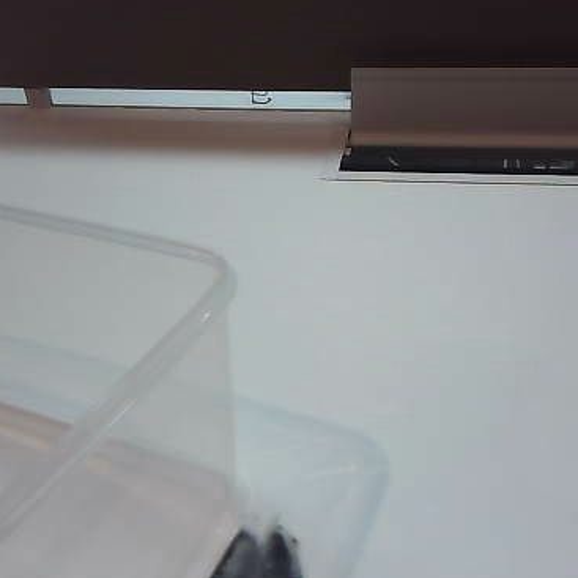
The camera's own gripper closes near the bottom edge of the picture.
Q1. Estimate how much forward motion is left before the fingertips come level with the lidless box located at (x=14, y=369). Use cm.
A1. 22.9 cm

Q2. Where does the lidless box located at (x=14, y=369) sit laterally compared with the fingertips? Use cm.
A2. 14.5 cm to the left

